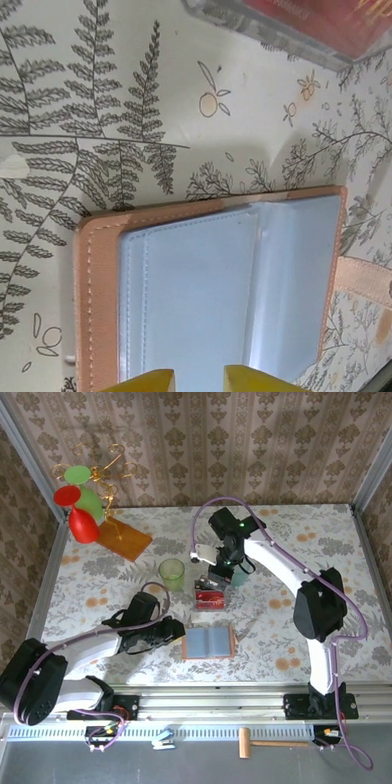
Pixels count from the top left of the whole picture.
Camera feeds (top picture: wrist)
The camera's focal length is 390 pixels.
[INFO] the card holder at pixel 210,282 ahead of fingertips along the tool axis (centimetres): 4.8
